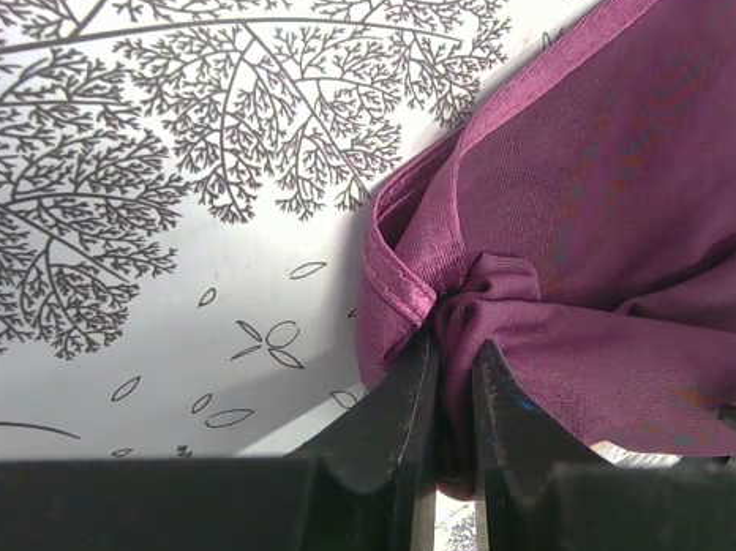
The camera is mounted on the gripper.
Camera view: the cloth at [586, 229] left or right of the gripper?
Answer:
Right
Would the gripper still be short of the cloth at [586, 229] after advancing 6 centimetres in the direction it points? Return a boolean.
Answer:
False
